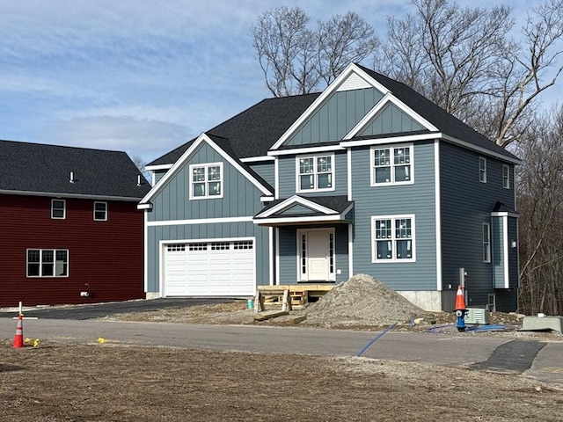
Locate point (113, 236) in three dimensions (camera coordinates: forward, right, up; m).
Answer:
(43.22, -8.38, -1.25)

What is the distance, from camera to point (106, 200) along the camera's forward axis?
43.1 metres

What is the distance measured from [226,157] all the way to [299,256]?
5201mm

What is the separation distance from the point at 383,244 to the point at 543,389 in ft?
63.5

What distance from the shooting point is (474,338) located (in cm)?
2052

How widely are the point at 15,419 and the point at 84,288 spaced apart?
33.9 m

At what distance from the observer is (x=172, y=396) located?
10.6 meters

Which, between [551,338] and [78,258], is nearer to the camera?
[551,338]

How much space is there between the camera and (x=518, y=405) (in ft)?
33.9

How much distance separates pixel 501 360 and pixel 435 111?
2076cm

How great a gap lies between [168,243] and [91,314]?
27.7ft

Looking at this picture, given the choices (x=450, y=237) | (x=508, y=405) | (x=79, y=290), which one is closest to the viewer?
(x=508, y=405)

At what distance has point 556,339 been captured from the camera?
20234mm

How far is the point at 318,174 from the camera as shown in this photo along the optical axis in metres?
33.2

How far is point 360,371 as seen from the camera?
1332 centimetres

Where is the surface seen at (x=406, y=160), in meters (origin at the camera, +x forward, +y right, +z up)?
(30.97, 4.47, 1.80)

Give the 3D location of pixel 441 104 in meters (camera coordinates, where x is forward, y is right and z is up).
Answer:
(53.69, 9.86, 6.60)

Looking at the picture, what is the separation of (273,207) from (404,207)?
5077mm

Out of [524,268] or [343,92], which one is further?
[524,268]

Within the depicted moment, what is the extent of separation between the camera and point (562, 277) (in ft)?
178

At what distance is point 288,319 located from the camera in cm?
2584

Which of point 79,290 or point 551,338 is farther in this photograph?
point 79,290

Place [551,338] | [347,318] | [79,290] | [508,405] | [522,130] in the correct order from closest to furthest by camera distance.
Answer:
[508,405] → [551,338] → [347,318] → [79,290] → [522,130]
